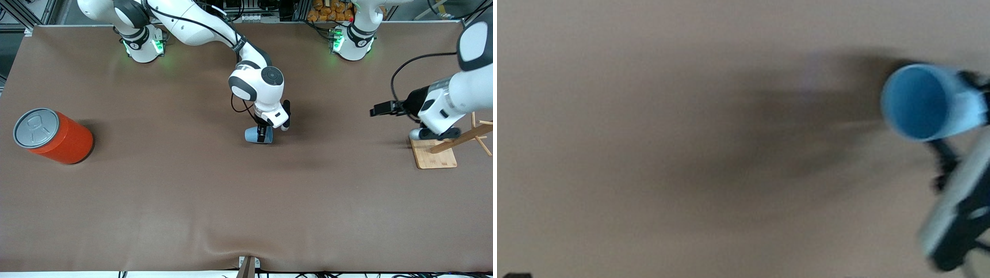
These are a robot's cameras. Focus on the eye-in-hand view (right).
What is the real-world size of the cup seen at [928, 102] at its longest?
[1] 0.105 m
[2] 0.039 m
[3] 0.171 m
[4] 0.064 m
[1] 0.105 m

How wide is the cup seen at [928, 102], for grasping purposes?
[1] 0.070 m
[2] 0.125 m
[1] 0.070 m

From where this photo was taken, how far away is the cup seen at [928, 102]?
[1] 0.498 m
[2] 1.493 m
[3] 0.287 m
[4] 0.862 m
[1] 0.498 m

